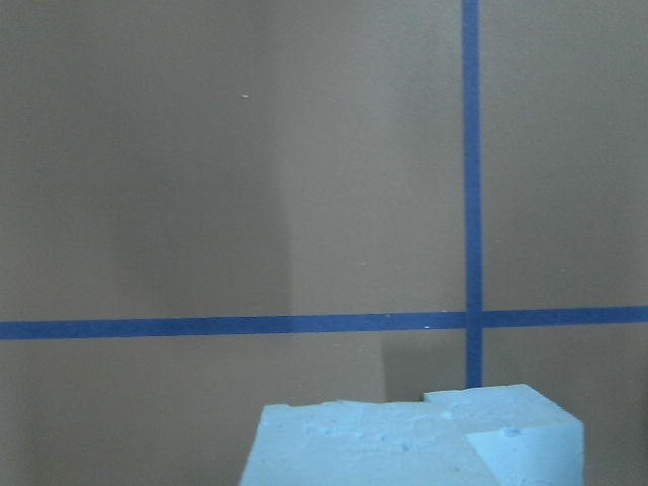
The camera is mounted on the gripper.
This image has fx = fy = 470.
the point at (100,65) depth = 252 mm
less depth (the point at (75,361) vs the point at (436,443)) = The point at (436,443)
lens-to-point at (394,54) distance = 261 mm
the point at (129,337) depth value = 256 mm
